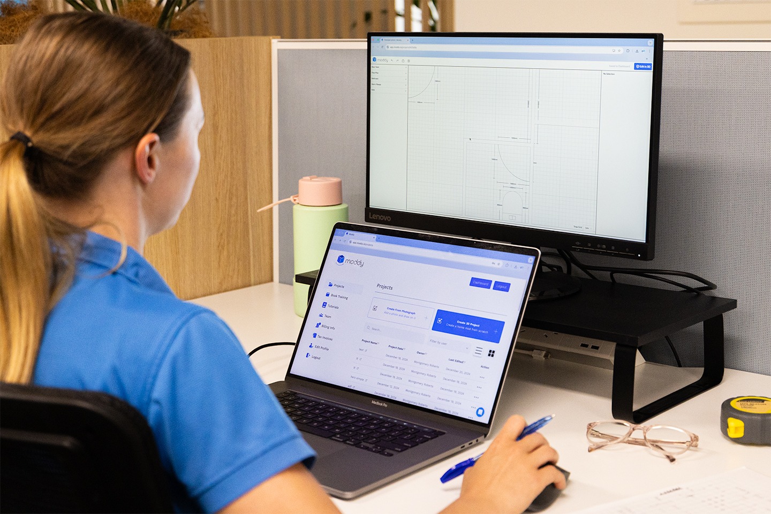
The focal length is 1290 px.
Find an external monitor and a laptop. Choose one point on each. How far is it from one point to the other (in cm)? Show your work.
External monitor: pixel (518, 138), depth ≈ 188.8 cm
Laptop: pixel (402, 350), depth ≈ 176.6 cm
Offset across the image ≈ 34.6 cm
Depth offset = 188.8 - 176.6 = 12.2 cm
Distance = √(offset across the image² + depth offset²) = √(34.6² + 12.2²) = 36.7 cm
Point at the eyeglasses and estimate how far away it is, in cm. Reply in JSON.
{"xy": [649, 438], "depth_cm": 167.7}
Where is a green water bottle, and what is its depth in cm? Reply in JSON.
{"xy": [314, 226], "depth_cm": 218.5}
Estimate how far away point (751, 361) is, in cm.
191.1
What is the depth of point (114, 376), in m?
1.261
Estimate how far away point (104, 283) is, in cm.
131.1
